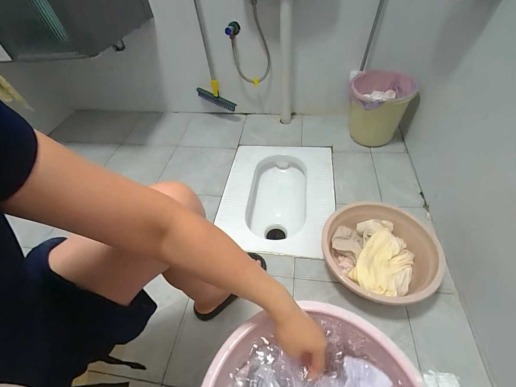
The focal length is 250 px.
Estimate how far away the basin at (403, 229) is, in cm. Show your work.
Opposite edges: (322, 253), (444, 253)
Physical size ≈ 35.4 cm
Size in the image = 444 − 322 = 122 px
Depth = focal length × physical size / size in the image = 250 × 35.4 / 122 = 72.5 cm
